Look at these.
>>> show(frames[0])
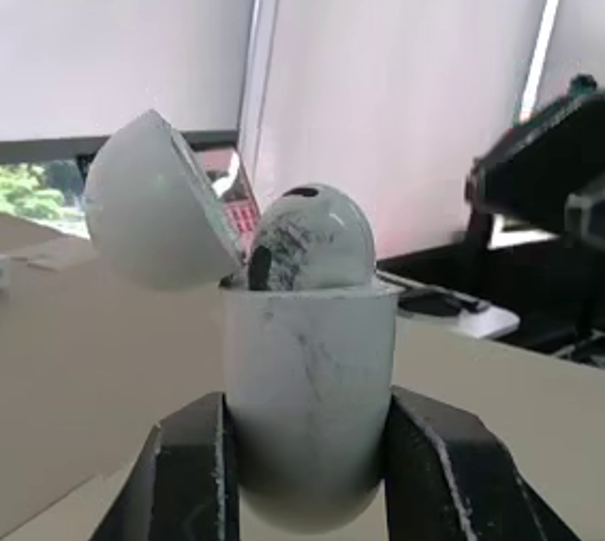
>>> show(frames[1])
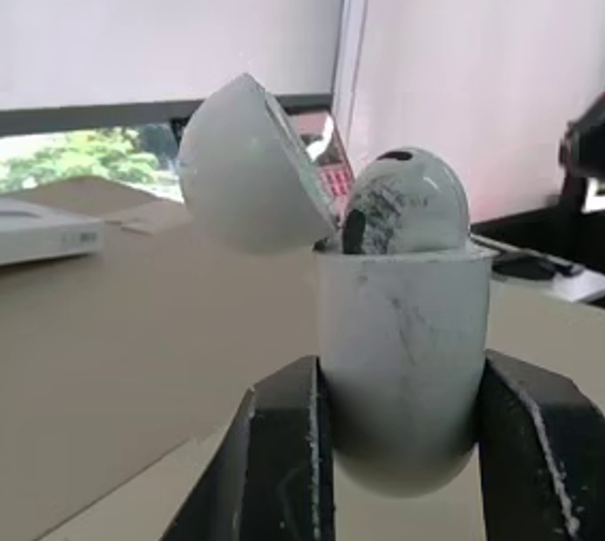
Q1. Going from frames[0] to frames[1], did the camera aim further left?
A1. yes

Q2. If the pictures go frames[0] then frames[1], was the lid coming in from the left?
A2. yes

